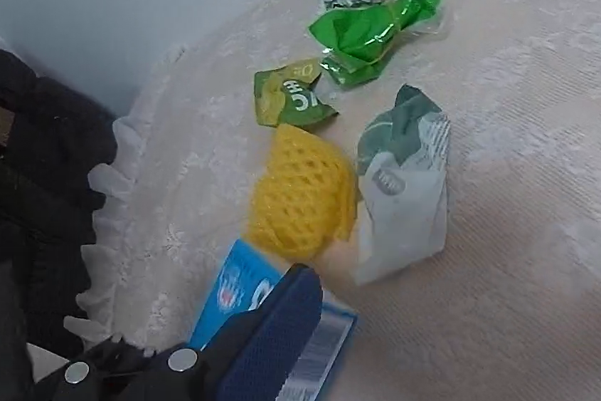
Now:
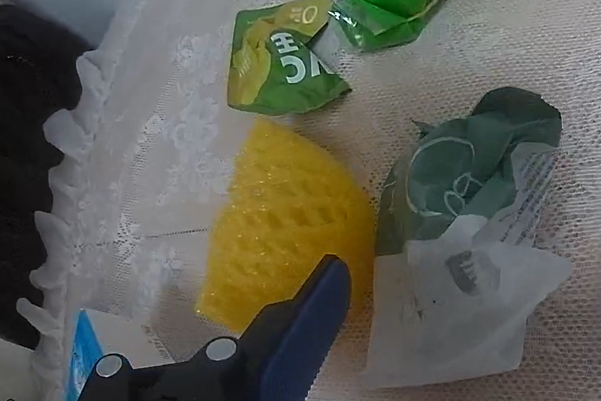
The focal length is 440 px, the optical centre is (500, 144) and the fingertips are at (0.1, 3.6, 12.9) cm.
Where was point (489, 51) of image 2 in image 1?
[423, 77]
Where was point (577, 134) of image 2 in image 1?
[476, 116]
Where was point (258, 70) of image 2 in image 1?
[276, 104]
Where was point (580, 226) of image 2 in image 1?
[477, 165]
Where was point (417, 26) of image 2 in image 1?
[377, 68]
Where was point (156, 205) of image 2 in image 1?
[198, 214]
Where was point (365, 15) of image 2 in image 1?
[343, 61]
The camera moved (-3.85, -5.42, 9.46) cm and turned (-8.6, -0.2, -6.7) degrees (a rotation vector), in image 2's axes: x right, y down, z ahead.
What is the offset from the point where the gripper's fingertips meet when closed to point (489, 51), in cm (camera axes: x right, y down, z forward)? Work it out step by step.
Match in image 1: (423, 77)
Lens distortion: small
Corrected for the turn = (423, 77) rotated by (8.6, 0.2, 6.7) degrees = (434, -1)
Parallax in x = 434 − 489 = -55 px
Pixels from centre = 434 − 500 = -66 px
Depth = (focal length × move right − pixels from centre × move ahead) ÷ parallax = (440 × (-3.85) − (-66) × 9.46) ÷ (-55) = (-1694 − (-624.36)) ÷ (-55) = -1069.64 ÷ (-55) = 19.4 cm
Right of the camera = (x − centre x) × depth ÷ focal length = (489 − 500) × 19.4 ÷ 440 = -0.5 cm
Down from the camera = (y − centre y) × depth ÷ focal length = (51 − 144) × 19.4 ÷ 440 = -4.1 cm
Offset = (right, down, depth) − fingertips = (-0.5, -4.1, 19.4) − (0.1, 3.6, 12.9) = (-0.6, -7.7, 6.5) cm
Between the fingers? no
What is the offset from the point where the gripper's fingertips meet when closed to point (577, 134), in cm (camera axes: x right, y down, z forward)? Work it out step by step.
Match in image 1: (476, 116)
Lens distortion: small
Corrected for the turn = (476, 116) rotated by (8.6, 0.2, 6.7) degrees = (484, 46)
Parallax in x = 484 − 577 = -93 px
Pixels from centre = 484 − 500 = -16 px
Depth = (focal length × move right − pixels from centre × move ahead) ÷ parallax = (440 × (-3.85) − (-16) × 9.46) ÷ (-93) = (-1694 − (-151.36)) ÷ (-93) = -1542.64 ÷ (-93) = 16.6 cm
Right of the camera = (x − centre x) × depth ÷ focal length = (577 − 500) × 16.6 ÷ 440 = 2.9 cm
Down from the camera = (y − centre y) × depth ÷ focal length = (134 − 144) × 16.6 ÷ 440 = -0.4 cm
Offset = (right, down, depth) − fingertips = (2.9, -0.4, 16.6) − (0.1, 3.6, 12.9) = (2.8, -4.0, 3.7) cm
Between the fingers? no
